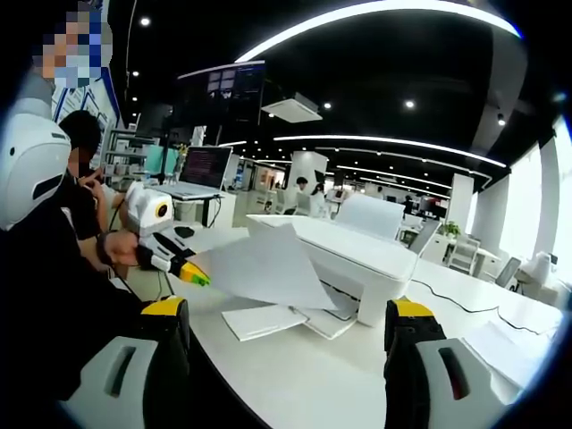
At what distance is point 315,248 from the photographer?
1.106 ft

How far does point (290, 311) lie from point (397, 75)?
287.9 centimetres

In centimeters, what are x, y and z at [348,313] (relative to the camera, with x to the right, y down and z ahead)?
(12.7, 20.0, 33.7)

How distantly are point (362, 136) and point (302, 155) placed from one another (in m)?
1.54

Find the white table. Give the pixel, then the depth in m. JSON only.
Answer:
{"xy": [304, 375], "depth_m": 0.192}

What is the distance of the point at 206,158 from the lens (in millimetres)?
932

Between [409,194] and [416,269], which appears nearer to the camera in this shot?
[416,269]

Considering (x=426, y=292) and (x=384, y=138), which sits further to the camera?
(x=384, y=138)

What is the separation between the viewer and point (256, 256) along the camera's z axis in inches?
9.42

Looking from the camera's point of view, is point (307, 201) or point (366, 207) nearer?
point (366, 207)

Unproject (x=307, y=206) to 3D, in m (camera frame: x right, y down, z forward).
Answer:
(0.367, -0.175, 3.349)

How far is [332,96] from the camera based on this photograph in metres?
2.81

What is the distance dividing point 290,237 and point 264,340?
0.604 ft

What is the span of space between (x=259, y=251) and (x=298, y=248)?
50mm

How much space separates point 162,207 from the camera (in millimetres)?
251

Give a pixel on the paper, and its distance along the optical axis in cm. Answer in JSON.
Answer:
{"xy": [264, 268], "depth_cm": 24.3}

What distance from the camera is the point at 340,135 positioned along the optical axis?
410.7 cm

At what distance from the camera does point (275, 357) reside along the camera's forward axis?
22.1 cm

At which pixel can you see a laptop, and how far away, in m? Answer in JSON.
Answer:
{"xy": [202, 172], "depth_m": 0.934}

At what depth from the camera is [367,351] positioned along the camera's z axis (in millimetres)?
244
